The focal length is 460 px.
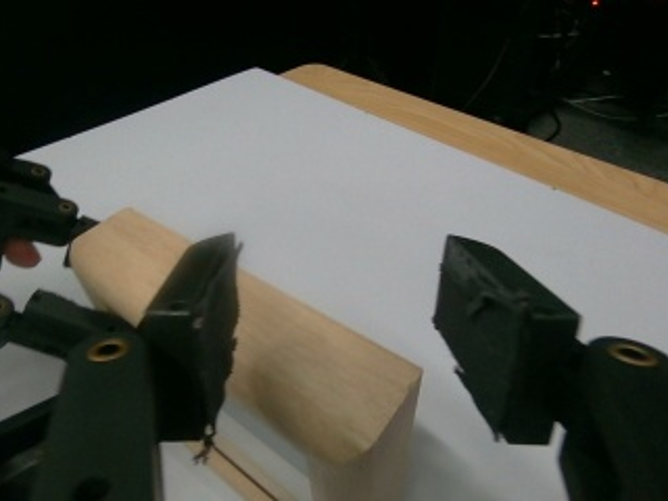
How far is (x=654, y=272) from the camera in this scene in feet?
0.97

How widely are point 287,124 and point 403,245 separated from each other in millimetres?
217

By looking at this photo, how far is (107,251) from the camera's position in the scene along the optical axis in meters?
0.15

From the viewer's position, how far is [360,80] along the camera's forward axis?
23.41 inches

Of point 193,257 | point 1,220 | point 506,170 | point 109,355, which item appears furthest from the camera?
point 506,170

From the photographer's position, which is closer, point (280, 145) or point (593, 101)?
point (280, 145)

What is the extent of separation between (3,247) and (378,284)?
0.20 metres

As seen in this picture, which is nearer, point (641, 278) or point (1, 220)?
point (1, 220)

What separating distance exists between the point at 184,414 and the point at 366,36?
5.431ft

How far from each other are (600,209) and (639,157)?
142.0cm

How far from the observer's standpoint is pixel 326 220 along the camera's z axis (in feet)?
1.13

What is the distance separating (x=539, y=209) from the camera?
13.65 inches

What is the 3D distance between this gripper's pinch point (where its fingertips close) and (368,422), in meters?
0.04

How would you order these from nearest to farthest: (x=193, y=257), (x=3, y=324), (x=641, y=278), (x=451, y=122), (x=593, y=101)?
(x=193, y=257) → (x=3, y=324) → (x=641, y=278) → (x=451, y=122) → (x=593, y=101)

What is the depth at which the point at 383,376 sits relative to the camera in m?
0.10

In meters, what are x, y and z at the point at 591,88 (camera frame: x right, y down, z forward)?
(1.013, -0.640, 1.880)

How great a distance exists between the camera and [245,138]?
446 millimetres

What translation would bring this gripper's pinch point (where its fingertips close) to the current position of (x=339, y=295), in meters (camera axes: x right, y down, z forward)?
(0.004, 0.022, 0.176)

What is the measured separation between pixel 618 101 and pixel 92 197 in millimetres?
1955

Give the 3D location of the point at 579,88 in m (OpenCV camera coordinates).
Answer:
(0.961, -0.639, 1.871)

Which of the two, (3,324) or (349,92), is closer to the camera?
(3,324)

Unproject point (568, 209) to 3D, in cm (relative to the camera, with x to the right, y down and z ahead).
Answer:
(17.0, -3.0, 34.5)

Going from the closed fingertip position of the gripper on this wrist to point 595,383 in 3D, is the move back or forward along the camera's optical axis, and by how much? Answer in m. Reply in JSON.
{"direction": "back", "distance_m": 0.051}

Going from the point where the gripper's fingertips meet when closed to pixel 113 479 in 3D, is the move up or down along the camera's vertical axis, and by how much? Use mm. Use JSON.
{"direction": "down", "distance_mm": 17}

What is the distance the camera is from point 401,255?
0.31 meters

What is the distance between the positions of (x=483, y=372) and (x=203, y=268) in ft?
0.17

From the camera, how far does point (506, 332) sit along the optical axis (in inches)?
2.91
